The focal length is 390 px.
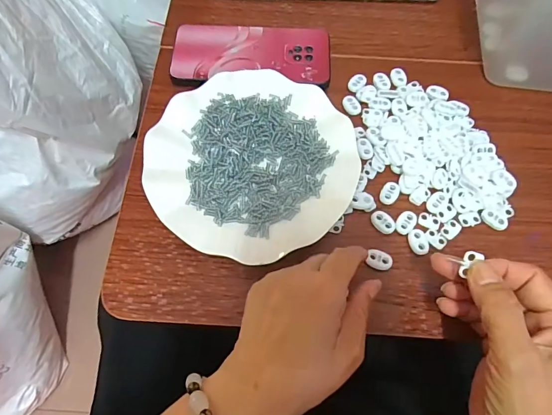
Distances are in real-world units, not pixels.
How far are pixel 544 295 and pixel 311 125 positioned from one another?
0.225 m

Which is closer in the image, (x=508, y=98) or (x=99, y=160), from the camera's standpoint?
(x=508, y=98)

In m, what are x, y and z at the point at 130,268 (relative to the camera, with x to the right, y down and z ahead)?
(-0.122, 0.051, 0.324)

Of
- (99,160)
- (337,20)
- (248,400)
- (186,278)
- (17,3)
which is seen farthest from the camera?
(99,160)

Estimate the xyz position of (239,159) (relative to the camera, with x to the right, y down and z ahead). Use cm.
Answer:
(-3.3, -4.4, 35.3)

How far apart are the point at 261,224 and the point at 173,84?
186 millimetres

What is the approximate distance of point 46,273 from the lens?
73.4 centimetres

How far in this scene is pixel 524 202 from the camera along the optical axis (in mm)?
349

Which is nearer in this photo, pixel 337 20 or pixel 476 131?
pixel 476 131

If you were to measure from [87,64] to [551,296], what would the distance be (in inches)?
25.52

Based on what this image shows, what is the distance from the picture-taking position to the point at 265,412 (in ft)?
0.730

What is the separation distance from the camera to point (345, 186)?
1.102 feet

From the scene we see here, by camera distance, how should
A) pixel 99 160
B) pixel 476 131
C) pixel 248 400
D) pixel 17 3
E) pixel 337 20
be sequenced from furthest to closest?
pixel 99 160
pixel 17 3
pixel 337 20
pixel 476 131
pixel 248 400

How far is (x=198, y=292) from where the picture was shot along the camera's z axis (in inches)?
12.50

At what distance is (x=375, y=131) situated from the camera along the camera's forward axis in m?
0.374

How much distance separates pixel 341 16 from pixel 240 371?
407mm

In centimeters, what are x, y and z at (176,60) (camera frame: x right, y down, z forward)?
(-10.3, -15.2, 39.8)

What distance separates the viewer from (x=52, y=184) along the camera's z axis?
63.7 cm

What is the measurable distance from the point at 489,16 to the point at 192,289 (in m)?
0.417

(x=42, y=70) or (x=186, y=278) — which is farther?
(x=42, y=70)

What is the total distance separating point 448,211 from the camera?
0.344m

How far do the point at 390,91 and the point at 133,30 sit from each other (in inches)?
20.63

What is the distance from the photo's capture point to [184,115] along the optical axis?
363mm
